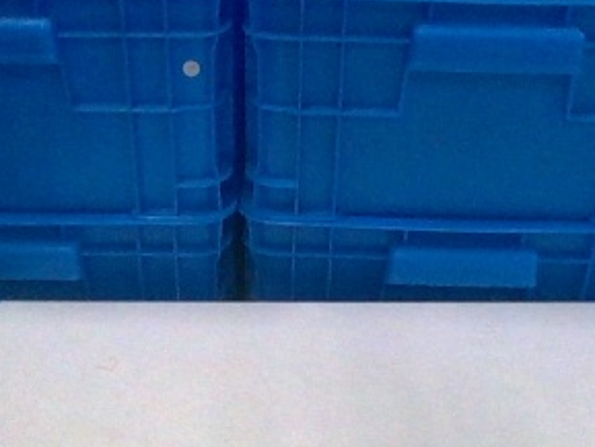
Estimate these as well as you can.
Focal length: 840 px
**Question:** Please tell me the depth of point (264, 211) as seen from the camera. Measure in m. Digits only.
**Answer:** 0.584

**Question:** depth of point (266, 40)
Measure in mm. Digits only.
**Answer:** 524

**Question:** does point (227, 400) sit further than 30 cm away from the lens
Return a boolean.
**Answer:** true

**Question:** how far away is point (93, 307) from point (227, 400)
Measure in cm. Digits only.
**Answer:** 13.6

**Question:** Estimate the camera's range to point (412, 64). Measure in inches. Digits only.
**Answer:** 20.4

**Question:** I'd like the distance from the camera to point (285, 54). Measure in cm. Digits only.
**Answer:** 52.9

